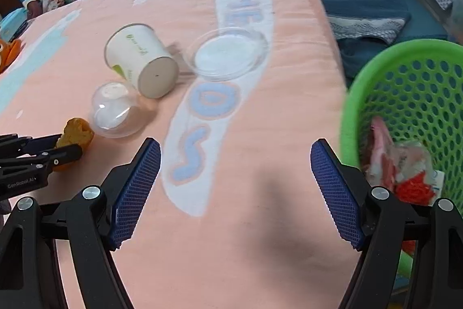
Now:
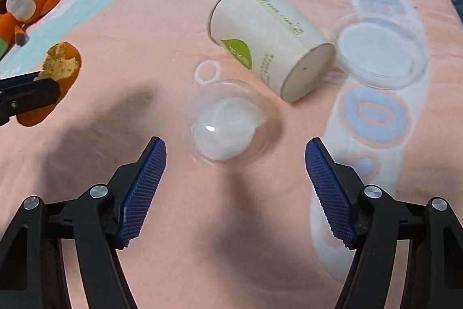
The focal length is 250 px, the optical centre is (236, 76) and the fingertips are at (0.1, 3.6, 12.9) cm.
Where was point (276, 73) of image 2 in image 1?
[134, 81]
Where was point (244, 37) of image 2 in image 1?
[119, 62]
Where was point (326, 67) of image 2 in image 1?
[176, 73]
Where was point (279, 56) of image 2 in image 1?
[134, 70]
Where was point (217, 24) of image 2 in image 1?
[108, 57]
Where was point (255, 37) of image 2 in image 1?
[123, 61]
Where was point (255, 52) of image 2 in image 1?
[125, 70]
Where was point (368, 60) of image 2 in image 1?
[213, 63]
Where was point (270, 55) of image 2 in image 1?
[130, 70]
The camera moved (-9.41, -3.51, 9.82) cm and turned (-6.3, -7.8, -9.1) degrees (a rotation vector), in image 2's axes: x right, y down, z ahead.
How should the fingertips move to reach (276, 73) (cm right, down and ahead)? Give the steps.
Match in image 1: (134, 81)
Lens distortion: too large to triangulate
Depth ≈ 15.6 cm
Right of the camera = (x − centre x) × depth ÷ focal length = (276 − 236) × 15.6 ÷ 250 = 2.5 cm
Down from the camera = (y − centre y) × depth ÷ focal length = (73 − 76) × 15.6 ÷ 250 = -0.2 cm
From the fingertips = (right, down, depth) − fingertips = (2.5, -0.2, 15.6) − (0.1, 3.6, 12.9) = (2.4, -3.8, 2.7) cm
Would closing now pinch that exact spot? no
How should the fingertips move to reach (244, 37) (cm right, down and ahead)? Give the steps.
Match in image 1: (119, 62)
Lens distortion: too large to triangulate
Depth ≈ 17.2 cm
Right of the camera = (x − centre x) × depth ÷ focal length = (244 − 236) × 17.2 ÷ 250 = 0.6 cm
Down from the camera = (y − centre y) × depth ÷ focal length = (37 − 76) × 17.2 ÷ 250 = -2.7 cm
From the fingertips = (right, down, depth) − fingertips = (0.6, -2.7, 17.2) − (0.1, 3.6, 12.9) = (0.5, -6.3, 4.3) cm
Would closing now pinch that exact spot? no
